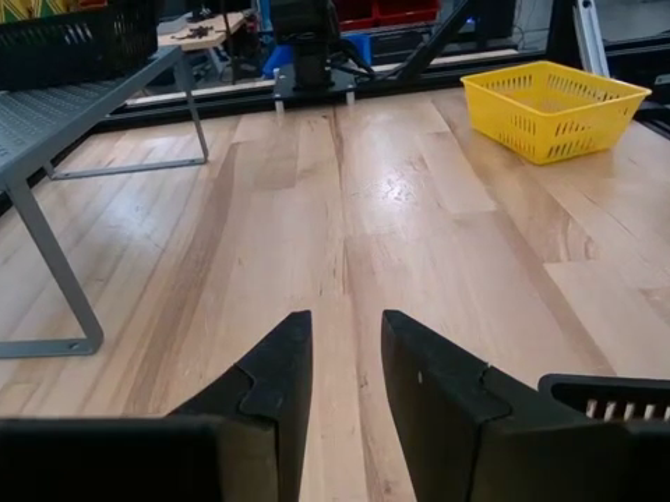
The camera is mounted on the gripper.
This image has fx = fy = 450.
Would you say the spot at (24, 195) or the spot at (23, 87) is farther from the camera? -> spot at (23, 87)
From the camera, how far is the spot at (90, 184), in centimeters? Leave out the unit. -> 53.6
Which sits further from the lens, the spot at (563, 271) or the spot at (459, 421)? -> spot at (563, 271)
